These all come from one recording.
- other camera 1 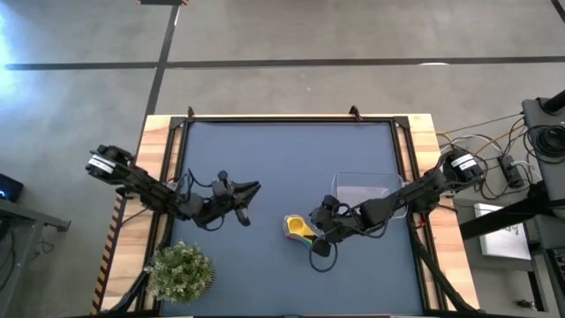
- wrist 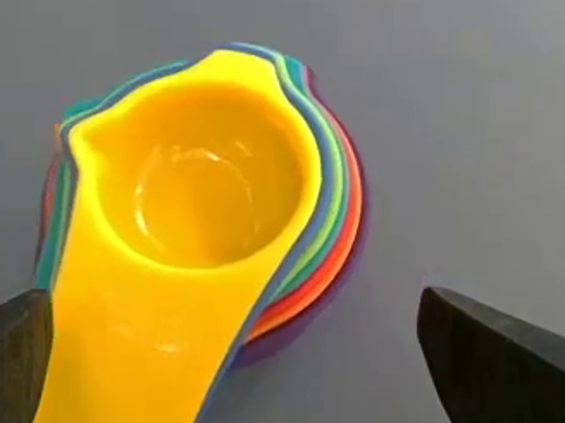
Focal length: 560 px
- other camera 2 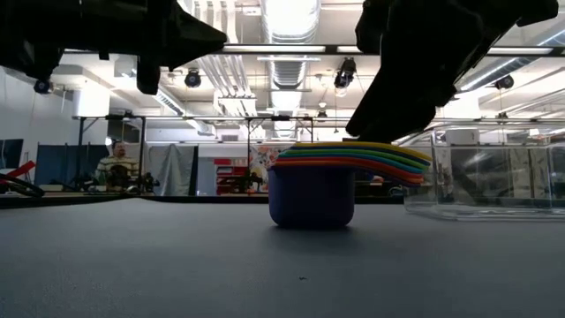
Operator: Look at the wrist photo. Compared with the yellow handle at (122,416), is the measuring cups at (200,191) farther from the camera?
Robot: yep
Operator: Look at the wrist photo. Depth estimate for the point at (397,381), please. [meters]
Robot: The depth of the point at (397,381) is 0.179 meters.
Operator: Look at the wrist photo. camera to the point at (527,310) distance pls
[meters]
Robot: The distance between the lens and the point at (527,310) is 0.191 meters.
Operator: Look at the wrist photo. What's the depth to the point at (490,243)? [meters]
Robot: The camera sees the point at (490,243) at a depth of 0.201 meters.
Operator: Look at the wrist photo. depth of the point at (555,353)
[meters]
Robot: Seen from the camera, the point at (555,353) lies at a depth of 0.085 meters.
